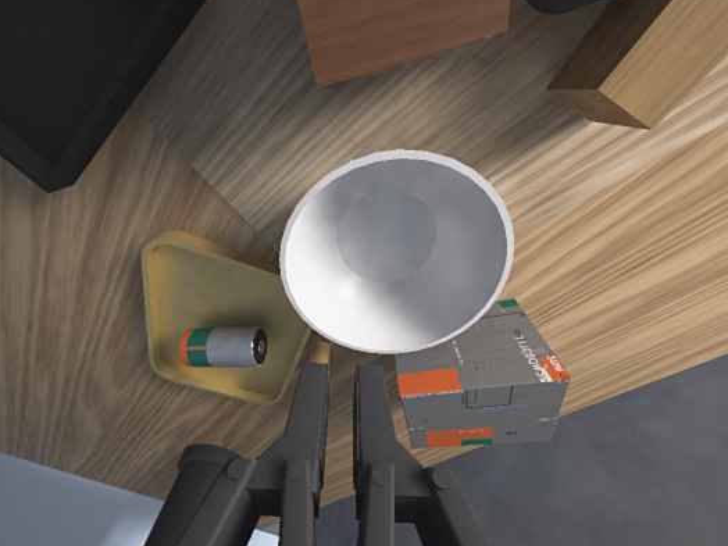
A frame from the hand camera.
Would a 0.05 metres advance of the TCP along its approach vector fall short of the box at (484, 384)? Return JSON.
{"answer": false}

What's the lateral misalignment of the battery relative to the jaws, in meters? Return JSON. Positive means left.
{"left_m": 0.093}

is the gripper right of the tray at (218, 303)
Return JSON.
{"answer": true}

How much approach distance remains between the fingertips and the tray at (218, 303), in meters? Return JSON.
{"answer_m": 0.110}

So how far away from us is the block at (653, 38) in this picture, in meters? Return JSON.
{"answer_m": 0.096}

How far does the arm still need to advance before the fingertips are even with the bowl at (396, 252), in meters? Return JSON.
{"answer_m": 0.106}

